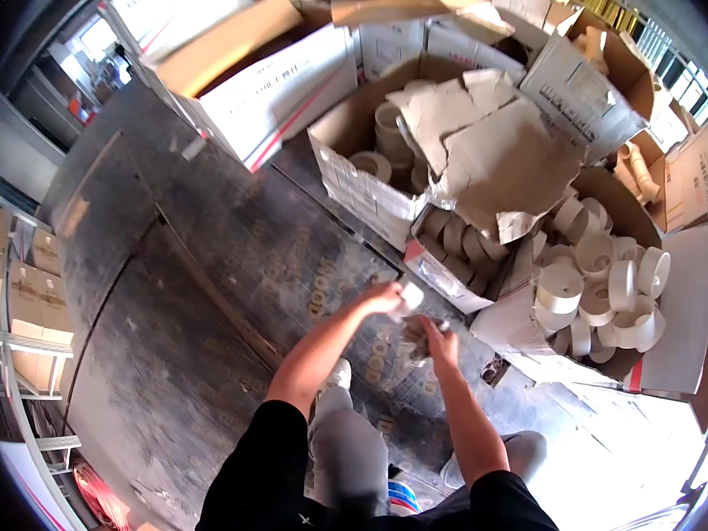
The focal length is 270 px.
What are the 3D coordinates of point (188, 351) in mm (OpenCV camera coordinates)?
(-635, 330, 860)

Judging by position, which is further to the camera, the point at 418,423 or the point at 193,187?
the point at 193,187

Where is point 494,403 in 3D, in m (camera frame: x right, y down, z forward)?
(0.454, 0.455, 0.718)

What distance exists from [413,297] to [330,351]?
295mm

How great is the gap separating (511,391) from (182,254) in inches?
53.15

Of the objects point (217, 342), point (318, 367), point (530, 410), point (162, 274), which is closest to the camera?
point (318, 367)

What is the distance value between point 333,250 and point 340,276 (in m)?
0.093

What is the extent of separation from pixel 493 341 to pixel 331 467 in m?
0.570

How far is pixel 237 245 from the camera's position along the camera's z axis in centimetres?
95.2

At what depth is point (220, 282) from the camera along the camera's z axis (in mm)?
934

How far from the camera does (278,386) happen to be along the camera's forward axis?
0.369 m

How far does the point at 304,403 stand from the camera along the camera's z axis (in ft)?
1.215

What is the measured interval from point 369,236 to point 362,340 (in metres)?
0.350

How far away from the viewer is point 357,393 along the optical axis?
0.791 meters

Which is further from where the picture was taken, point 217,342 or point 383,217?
point 217,342

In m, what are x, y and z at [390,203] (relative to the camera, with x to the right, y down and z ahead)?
(0.085, -0.145, 0.618)

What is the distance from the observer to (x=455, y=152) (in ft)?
1.765

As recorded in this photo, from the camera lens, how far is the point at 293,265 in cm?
91.4

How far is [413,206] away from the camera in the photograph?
1.869 feet

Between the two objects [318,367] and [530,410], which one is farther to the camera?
[530,410]

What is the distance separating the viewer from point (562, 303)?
42.7cm

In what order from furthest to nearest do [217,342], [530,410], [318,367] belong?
[217,342] > [530,410] > [318,367]

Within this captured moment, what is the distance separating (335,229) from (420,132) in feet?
1.603
